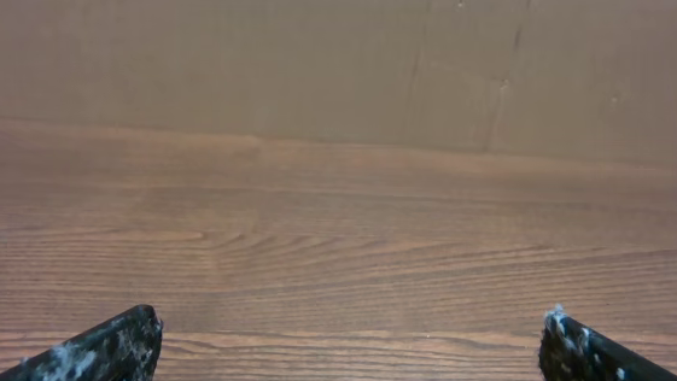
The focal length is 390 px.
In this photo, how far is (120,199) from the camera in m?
0.429

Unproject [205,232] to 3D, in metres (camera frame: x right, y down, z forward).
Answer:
(-0.131, 0.041, 0.394)

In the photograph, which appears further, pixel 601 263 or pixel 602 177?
pixel 602 177

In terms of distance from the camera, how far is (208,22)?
1.733 ft

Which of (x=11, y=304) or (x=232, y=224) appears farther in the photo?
(x=232, y=224)

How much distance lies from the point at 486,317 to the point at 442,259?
0.076m

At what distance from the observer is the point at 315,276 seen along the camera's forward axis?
35.3 cm

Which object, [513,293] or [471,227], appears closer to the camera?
[513,293]

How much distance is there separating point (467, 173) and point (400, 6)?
0.252 meters

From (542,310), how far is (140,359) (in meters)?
0.346

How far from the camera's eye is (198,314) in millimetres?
307

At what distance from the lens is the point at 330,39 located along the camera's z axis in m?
0.550

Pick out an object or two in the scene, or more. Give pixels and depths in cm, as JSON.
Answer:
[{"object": "brown cardboard wall", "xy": [355, 57], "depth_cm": 56.4}]

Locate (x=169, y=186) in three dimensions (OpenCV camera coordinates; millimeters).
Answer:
(-195, -5, 461)

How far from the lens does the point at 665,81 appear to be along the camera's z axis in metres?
0.611

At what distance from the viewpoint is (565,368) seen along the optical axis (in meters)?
0.083

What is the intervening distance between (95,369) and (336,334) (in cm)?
24.3

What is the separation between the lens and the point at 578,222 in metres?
0.476
